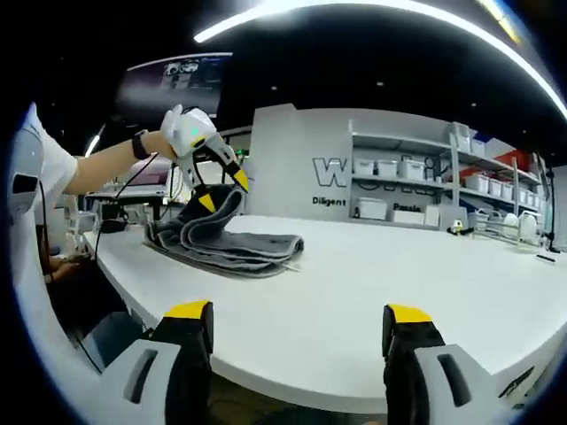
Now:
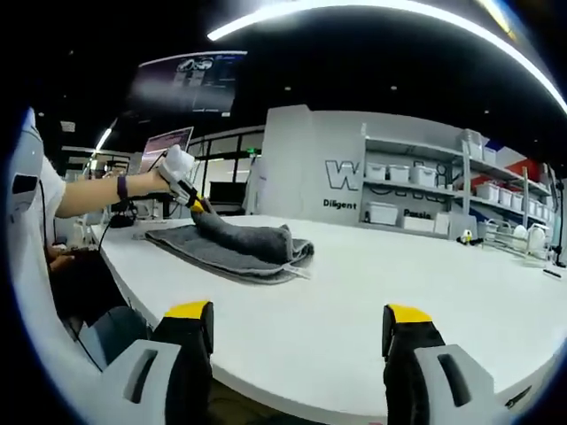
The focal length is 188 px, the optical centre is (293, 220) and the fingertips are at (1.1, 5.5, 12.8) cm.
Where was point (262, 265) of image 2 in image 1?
[253, 260]
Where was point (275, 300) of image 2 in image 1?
[270, 295]
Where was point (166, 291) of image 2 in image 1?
[163, 292]
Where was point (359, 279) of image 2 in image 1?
[349, 271]
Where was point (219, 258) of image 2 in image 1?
[210, 255]
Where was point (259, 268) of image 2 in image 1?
[249, 263]
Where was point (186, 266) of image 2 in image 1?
[180, 266]
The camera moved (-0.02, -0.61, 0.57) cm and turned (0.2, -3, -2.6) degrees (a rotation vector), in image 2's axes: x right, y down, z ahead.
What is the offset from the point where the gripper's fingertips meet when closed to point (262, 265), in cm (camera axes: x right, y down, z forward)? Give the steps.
In image 1: (253, 260)
Lens distortion: small
Corrected for the turn = (253, 260) rotated by (-0.2, 3, 2.6) degrees = (261, 259)
Disparity in y = 259 − 265 = -6 px, too small to triangulate
Depth ≈ 27.8 cm
Right of the camera = (x − centre x) × depth / focal length = (262 − 293) × 27.8 / 188 = -4.6 cm
Down from the camera = (y − centre y) × depth / focal length = (265 − 220) × 27.8 / 188 = 6.7 cm
From the fingertips = (right, down, depth) − fingertips = (-4.6, 6.7, 27.8) − (1.1, 5.5, 12.8) = (-5.7, 1.2, 15.0) cm
Between the fingers? no
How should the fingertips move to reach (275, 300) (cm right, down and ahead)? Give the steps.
In image 1: (270, 295)
Lens distortion: small
Corrected for the turn = (270, 295) rotated by (-0.2, 3, 2.6) degrees = (277, 294)
Disparity in y = 294 − 300 = -6 px, too small to triangulate
Depth ≈ 20.4 cm
Right of the camera ≈ -2.0 cm
Down from the camera ≈ 9.3 cm
From the fingertips = (right, down, depth) − fingertips = (-2.0, 9.3, 20.4) − (1.1, 5.5, 12.8) = (-3.1, 3.8, 7.6) cm
Between the fingers? no
